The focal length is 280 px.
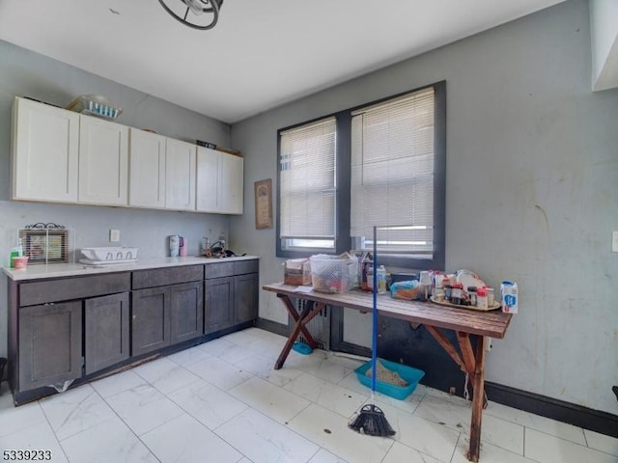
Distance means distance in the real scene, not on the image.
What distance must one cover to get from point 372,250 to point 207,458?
1.92 metres

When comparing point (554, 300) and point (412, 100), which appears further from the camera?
point (412, 100)

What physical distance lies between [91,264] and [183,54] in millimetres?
1990

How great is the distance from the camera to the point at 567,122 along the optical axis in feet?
5.90

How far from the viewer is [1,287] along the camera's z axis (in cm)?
222

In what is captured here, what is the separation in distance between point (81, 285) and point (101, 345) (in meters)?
0.52

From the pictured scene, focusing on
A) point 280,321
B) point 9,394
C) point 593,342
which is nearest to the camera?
point 593,342

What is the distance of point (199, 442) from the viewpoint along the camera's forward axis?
161 cm

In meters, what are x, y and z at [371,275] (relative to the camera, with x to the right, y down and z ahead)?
(0.53, 0.38, 2.37)

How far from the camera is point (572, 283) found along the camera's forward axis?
5.84 ft

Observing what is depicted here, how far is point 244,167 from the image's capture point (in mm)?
3787

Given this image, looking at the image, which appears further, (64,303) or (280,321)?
(280,321)

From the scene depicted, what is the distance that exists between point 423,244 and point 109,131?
2.99 m

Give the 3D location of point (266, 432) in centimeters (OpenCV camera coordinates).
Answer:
(-26, 123, 169)

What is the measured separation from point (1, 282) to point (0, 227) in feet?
1.46

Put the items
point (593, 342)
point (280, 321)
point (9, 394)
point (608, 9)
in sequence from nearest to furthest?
point (608, 9)
point (593, 342)
point (9, 394)
point (280, 321)

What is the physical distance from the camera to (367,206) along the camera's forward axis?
8.69 feet

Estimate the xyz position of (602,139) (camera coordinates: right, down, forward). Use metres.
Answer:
(1.80, -0.57, 1.70)

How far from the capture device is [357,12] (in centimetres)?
192

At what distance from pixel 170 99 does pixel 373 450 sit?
3800mm

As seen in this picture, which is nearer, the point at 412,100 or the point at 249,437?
the point at 249,437

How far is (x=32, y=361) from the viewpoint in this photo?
1.93 metres

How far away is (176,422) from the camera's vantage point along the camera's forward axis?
1780mm
